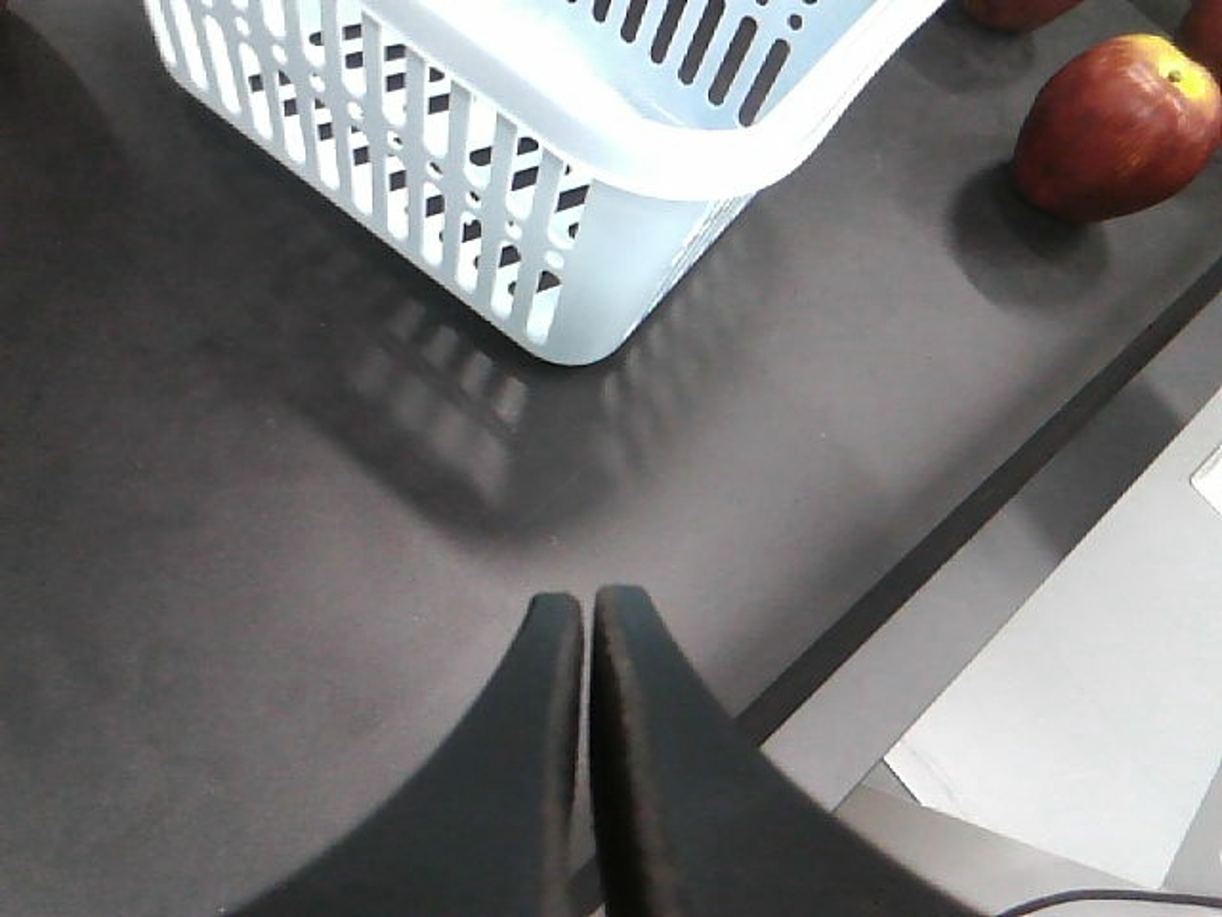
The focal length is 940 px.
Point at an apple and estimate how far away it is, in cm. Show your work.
Location: (1127, 125)
Opposite edges: (1056, 73), (1175, 192)
Size in pixels = √((1175 − 1056)² + (192 − 73)²) = 168 px
Actual size ≈ 7.0 cm
Distance from the camera = focal length × actual size / size in pixels = 940 × 7.0 / 168 = 39.2 cm
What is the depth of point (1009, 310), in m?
0.419
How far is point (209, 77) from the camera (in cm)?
34.1
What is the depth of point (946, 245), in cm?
43.0
